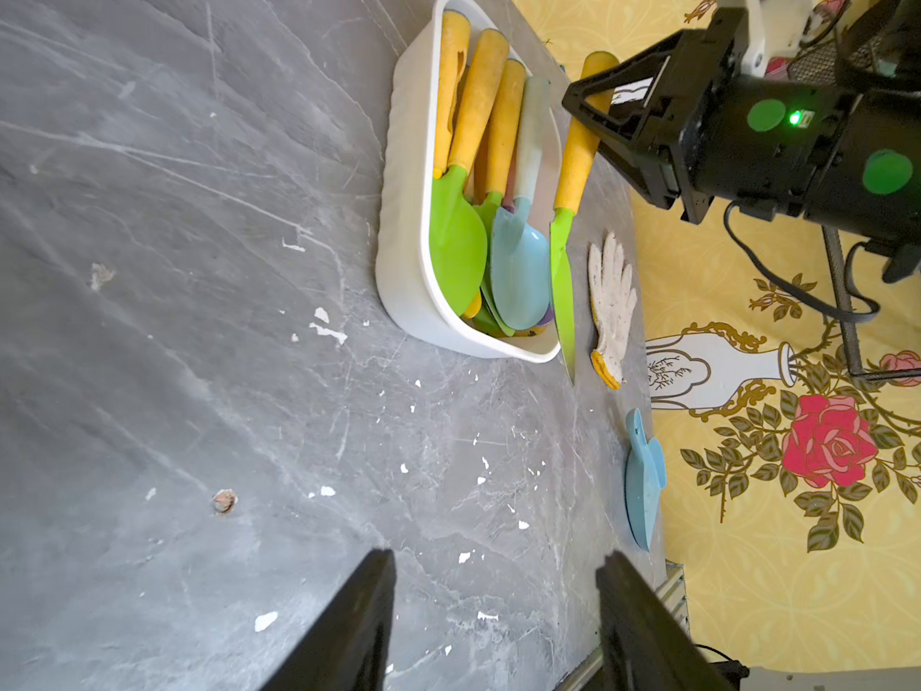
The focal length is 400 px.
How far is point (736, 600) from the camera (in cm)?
63.4
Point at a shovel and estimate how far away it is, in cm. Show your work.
Position in the image: (519, 247)
Endpoints: (519, 125), (519, 329)
Apparent span = 329 − 125 = 204 px
Physical span ≈ 15.8 cm
Depth = focal length × physical span ÷ apparent span = 400 × 15.8 ÷ 204 = 31.0 cm
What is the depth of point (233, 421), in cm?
19.4
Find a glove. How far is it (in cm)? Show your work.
Position in the image: (611, 276)
Endpoints: (611, 232), (616, 389)
Apparent span = √((616 − 611)² + (389 − 232)²) = 157 px
Physical span ≈ 23.3 cm
Depth = focal length × physical span ÷ apparent span = 400 × 23.3 ÷ 157 = 59.4 cm
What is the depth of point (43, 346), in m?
0.149
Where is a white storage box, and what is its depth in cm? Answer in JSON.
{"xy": [416, 306], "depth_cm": 23.9}
